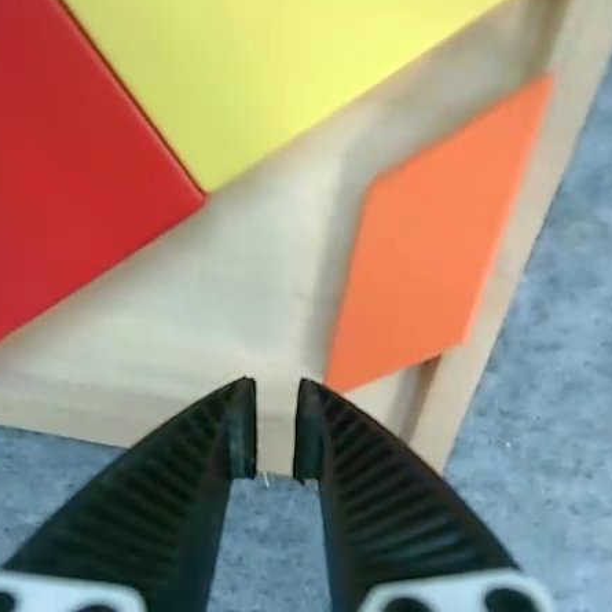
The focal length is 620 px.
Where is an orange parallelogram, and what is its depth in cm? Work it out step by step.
Pixel: (433, 241)
Endpoints: (364, 207), (499, 251)
Size in the image = √((499 - 364)² + (251 - 207)²) = 142 px
Actual size ≈ 2.7 cm
Depth = focal length · actual size / size in the image = 620 · 2.7 / 142 = 11.8 cm
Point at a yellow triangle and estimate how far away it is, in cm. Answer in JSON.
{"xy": [277, 35], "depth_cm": 10.0}
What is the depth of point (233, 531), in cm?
15.8
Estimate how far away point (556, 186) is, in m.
0.112
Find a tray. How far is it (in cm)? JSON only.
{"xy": [249, 297], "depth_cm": 12.9}
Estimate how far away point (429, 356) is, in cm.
12.7
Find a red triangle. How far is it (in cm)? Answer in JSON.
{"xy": [29, 173], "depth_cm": 10.9}
